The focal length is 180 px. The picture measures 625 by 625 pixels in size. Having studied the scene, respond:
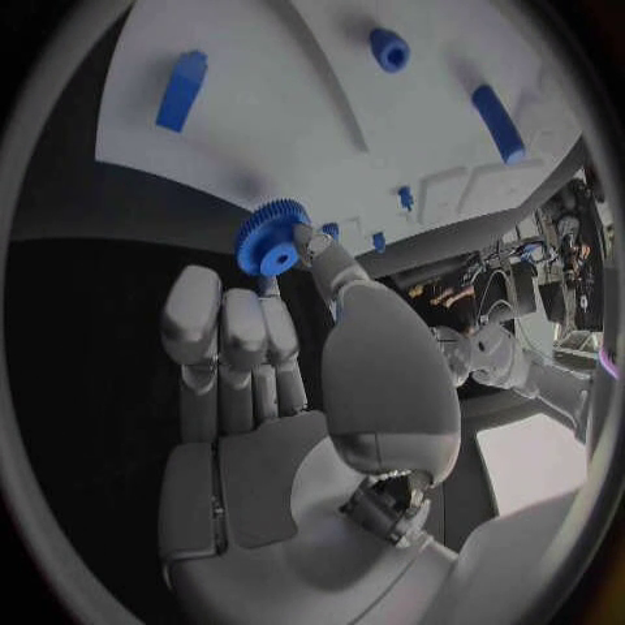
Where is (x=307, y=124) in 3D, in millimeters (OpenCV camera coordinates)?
(0, -91, 84)

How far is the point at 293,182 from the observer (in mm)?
135

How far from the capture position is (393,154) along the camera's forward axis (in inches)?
4.34

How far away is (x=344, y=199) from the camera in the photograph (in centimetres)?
17.0

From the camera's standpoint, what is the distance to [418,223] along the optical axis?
0.779ft

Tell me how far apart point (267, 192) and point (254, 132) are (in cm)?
5.7

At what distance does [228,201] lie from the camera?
14.1 cm

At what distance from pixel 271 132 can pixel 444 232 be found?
1.288 ft

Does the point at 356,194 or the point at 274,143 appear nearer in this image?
the point at 274,143

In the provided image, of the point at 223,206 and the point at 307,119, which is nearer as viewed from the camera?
the point at 307,119

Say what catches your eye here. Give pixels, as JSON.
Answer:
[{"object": "gear", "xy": [271, 237]}]

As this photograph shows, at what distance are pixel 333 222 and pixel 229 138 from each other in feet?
0.505

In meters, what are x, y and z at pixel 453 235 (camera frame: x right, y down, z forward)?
(0.348, -0.145, 0.318)

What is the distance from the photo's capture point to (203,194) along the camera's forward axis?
4.84 inches

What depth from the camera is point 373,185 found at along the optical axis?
0.151 meters

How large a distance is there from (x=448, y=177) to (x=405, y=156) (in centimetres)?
6.6

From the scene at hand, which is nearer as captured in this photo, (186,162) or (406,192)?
(186,162)

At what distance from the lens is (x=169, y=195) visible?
10.8 centimetres
